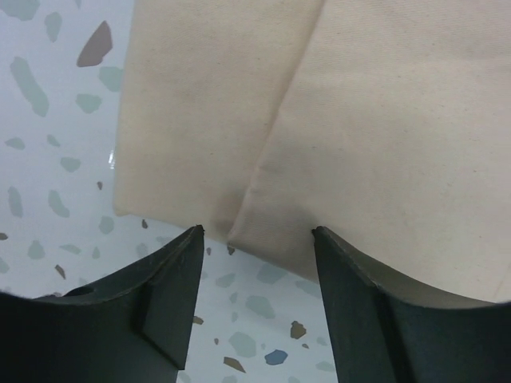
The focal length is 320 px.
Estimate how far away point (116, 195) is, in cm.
16.8
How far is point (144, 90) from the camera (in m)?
0.153
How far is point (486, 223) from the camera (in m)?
0.156
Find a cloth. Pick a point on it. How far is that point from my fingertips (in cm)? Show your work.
Where the fingertips would meet: pixel (258, 234), depth ≈ 14.9 cm
Cloth: pixel (210, 67), depth ≈ 14.6 cm
Ahead = object depth - fingertip depth = 14.6 - 14.9 = -0.3 cm
Right of the fingertips ≈ -2.3 cm
Down from the fingertips ≈ -7.8 cm
Total distance = √(ahead² + right² + down²) = √((-0.3)² + (-2.3)² + (-7.8)²) = 8.1 cm
